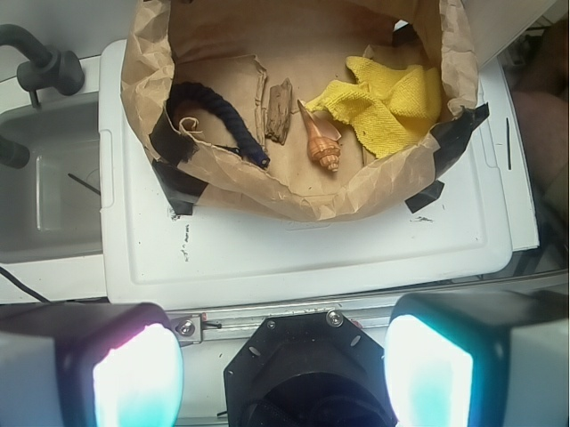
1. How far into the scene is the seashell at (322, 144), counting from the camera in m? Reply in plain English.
That's 0.277m.
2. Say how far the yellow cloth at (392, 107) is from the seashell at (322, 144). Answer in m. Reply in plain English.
Best guess: 0.072m.
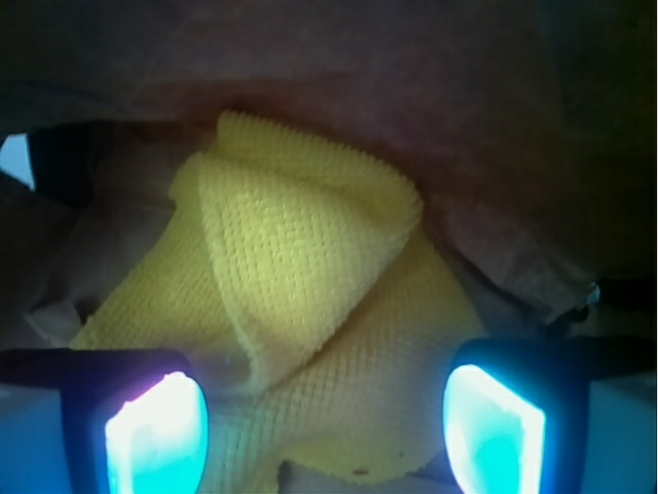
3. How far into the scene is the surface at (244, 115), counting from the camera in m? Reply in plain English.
That's 0.080m.
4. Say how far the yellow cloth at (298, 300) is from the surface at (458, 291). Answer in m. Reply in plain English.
Best guess: 0.044m.
